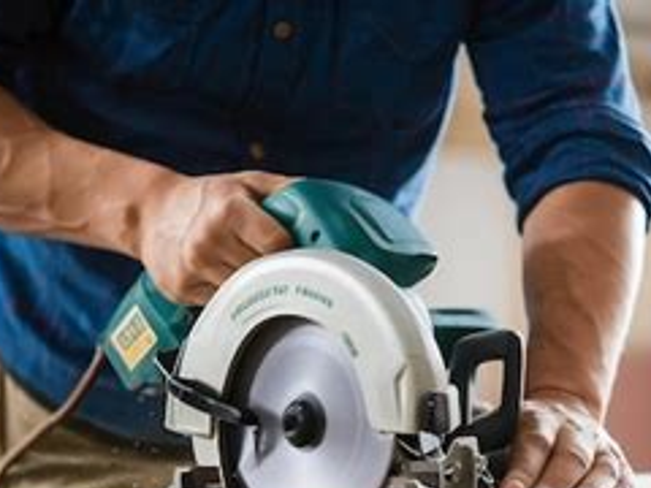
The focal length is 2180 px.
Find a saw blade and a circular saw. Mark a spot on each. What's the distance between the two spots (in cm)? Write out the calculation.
Saw blade: at (305, 421), depth ~ 159.2 cm
Circular saw: at (329, 375), depth ~ 158.2 cm
Gap across the image ~ 3.8 cm
Depth gap = 159.2 - 158.2 = 1.0 cm
Total distance = sqrt(gap across the image**2 + depth gap**2) = sqrt(3.8**2 + 1.0**2) = 3.9 cm
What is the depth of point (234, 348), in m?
1.615
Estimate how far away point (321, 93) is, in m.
1.953
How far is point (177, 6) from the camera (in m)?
1.883
